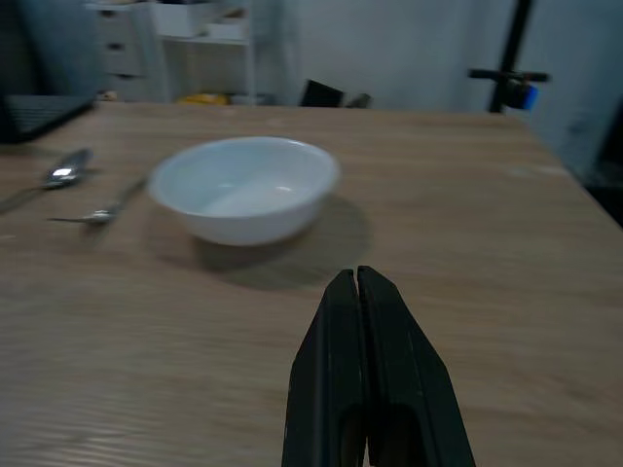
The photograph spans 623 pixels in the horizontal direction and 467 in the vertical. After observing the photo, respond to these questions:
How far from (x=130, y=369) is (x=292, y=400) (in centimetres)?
19.3

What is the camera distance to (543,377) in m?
0.22

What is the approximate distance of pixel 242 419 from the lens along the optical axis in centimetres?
20.2

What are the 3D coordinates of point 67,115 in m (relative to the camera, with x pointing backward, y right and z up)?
(-0.607, -0.371, 0.172)

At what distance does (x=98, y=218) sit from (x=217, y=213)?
106 millimetres

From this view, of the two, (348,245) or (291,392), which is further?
(348,245)

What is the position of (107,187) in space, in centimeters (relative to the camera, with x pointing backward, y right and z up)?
(-41.8, -21.3, 4.3)

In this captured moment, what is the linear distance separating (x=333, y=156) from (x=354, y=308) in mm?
406

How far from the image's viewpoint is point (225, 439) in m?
0.19

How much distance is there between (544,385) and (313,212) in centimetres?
18.4

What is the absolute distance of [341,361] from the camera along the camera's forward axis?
7.1 cm

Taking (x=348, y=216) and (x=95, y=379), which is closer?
(x=95, y=379)

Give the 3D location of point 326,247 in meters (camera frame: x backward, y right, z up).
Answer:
(-0.324, 0.012, -0.015)

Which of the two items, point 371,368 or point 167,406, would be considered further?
point 167,406

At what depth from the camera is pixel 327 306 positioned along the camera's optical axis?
0.09m

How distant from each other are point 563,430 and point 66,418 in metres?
0.25

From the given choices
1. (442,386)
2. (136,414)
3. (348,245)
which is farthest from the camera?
(348,245)

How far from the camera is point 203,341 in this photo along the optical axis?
0.24 meters

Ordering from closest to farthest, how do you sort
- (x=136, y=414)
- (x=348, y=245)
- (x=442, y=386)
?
1. (x=442, y=386)
2. (x=136, y=414)
3. (x=348, y=245)

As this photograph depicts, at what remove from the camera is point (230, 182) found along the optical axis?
38.8cm

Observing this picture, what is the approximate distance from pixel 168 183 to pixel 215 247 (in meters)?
0.07

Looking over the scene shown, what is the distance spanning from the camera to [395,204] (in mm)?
379

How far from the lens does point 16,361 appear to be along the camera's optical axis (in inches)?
9.21
